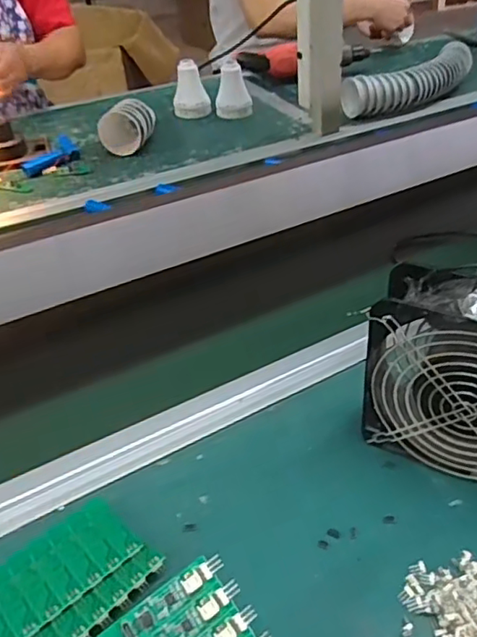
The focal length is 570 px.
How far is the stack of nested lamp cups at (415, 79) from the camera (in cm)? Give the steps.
Edge pixels: (341, 106), (473, 61)
Actual size ≈ 26.3 cm
Size in pixels = √((473 − 341)² + (106 − 61)²) = 139 px
Depth = focal length × actual size / size in pixels = 570 × 26.3 / 139 = 107.8 cm
